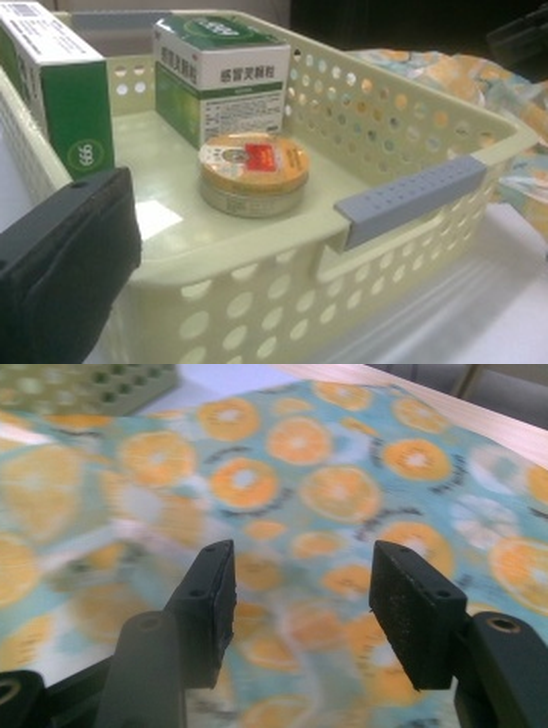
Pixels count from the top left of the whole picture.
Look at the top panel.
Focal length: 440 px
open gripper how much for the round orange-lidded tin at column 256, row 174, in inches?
Just about 2.5 inches.
